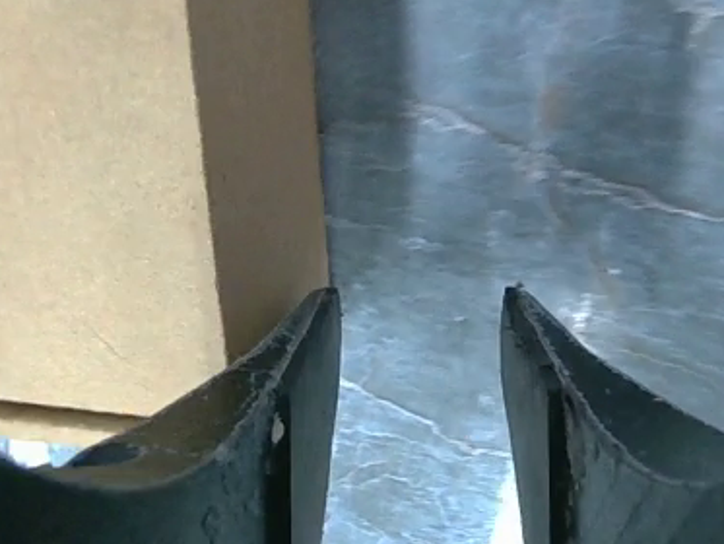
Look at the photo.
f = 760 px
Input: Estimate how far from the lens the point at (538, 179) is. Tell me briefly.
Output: The camera is separated from the point at (538, 179) by 6 in.
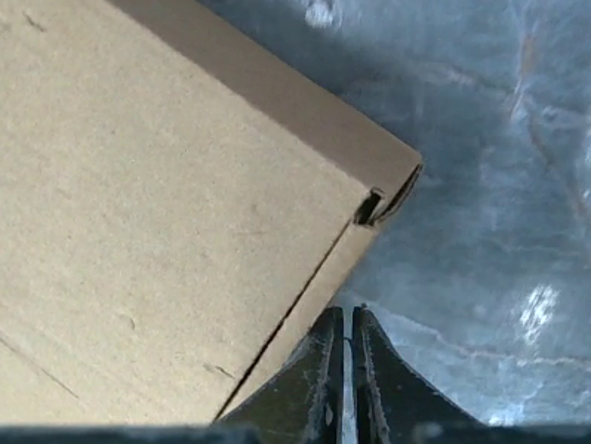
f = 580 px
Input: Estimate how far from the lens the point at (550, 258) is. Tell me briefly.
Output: The camera is separated from the point at (550, 258) by 6 in.
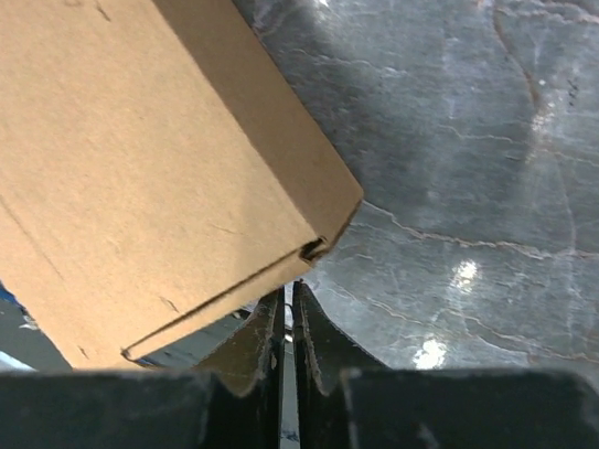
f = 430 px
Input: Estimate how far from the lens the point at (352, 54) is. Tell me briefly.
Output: The camera is separated from the point at (352, 54) by 5 in.
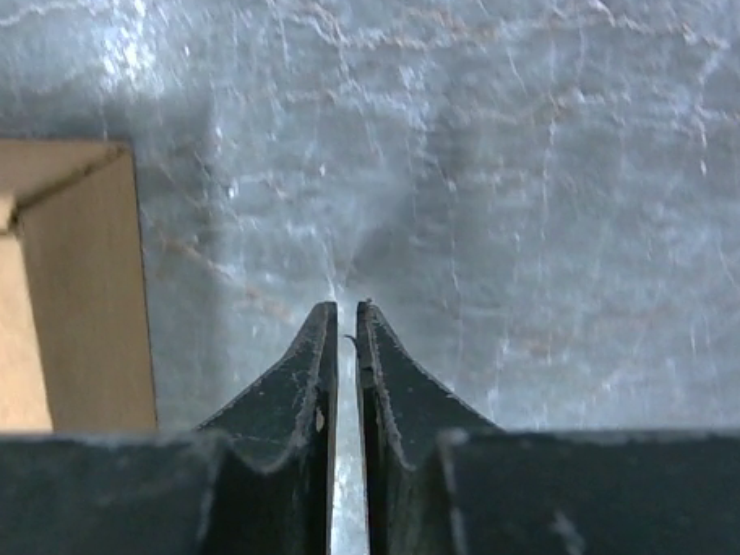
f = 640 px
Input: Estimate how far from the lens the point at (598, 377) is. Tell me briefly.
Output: The camera is separated from the point at (598, 377) by 7 in.
